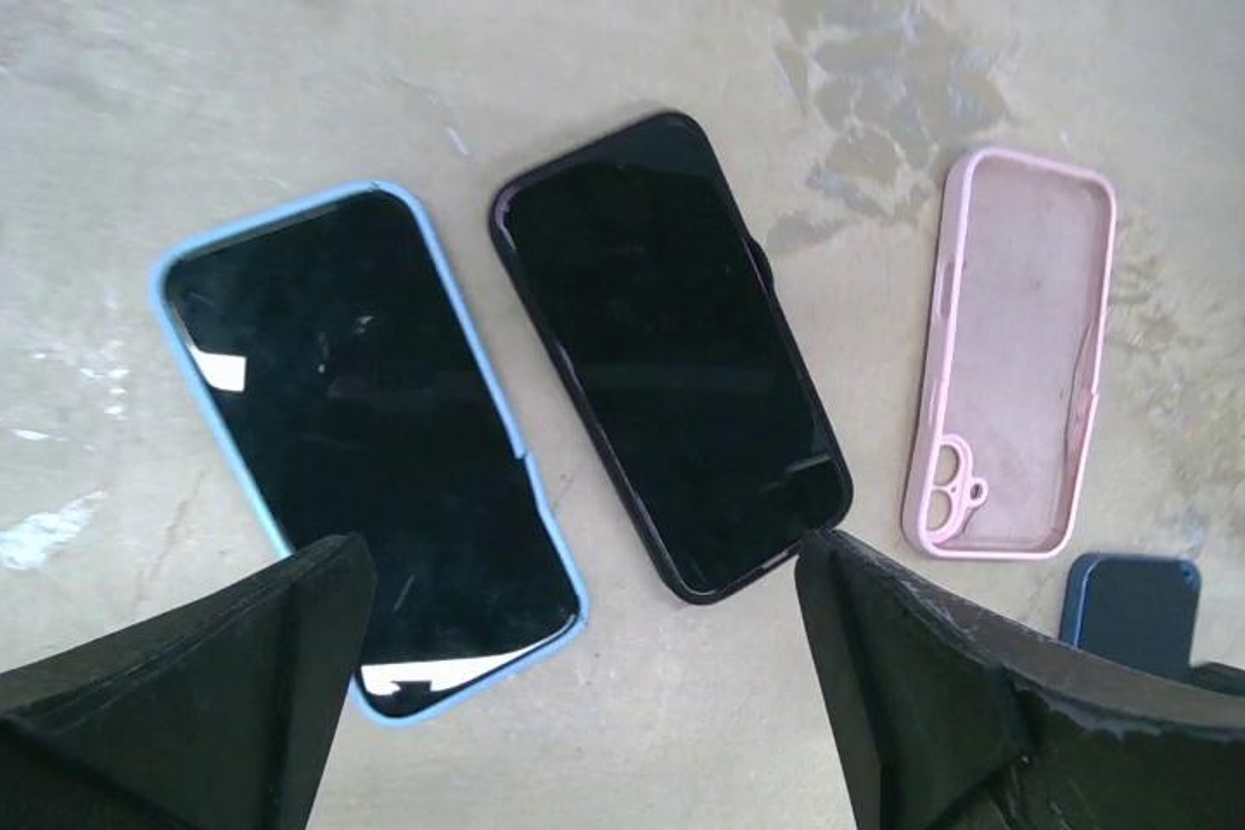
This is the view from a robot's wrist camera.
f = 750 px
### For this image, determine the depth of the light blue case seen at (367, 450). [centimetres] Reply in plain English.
The light blue case seen at (367, 450) sits 21.0 cm from the camera.

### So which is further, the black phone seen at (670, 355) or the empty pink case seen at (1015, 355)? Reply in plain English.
Comparing the empty pink case seen at (1015, 355) and the black phone seen at (670, 355), the more distant object is the empty pink case.

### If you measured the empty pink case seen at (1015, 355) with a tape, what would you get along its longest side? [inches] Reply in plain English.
The longest visible dimension of the empty pink case seen at (1015, 355) is 6.1 in.

